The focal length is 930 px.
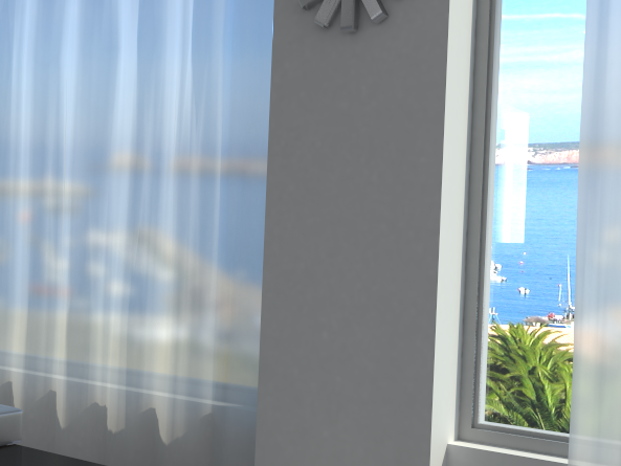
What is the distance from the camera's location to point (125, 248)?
13.7ft

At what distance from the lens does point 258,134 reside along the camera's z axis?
3.86m

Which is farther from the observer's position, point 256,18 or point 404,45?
point 256,18

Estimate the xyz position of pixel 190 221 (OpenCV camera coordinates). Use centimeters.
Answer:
(-52, -5, 401)

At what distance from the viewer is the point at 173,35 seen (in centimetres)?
415

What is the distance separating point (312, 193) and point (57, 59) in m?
1.71

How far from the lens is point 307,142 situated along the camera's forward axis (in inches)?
144

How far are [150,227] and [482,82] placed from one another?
1.59 meters

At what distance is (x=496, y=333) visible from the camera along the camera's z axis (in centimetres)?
352

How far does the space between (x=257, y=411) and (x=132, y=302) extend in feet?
2.76

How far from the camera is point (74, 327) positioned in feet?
14.2

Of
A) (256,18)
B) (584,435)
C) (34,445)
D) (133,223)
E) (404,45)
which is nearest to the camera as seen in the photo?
(584,435)

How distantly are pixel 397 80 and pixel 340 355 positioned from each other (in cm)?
105

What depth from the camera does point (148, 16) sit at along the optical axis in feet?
13.7

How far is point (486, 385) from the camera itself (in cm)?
353

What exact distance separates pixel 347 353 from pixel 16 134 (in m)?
2.23

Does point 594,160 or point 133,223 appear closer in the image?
point 594,160

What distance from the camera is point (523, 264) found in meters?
3.48

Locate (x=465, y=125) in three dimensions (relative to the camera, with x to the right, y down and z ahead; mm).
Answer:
(573, -401, 3523)

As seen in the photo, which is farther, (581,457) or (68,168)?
(68,168)

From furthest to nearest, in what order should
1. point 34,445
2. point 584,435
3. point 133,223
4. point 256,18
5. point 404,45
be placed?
point 34,445
point 133,223
point 256,18
point 404,45
point 584,435

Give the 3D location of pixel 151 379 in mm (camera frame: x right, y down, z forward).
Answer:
(-721, 665, 4159)

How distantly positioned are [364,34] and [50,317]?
2.12m
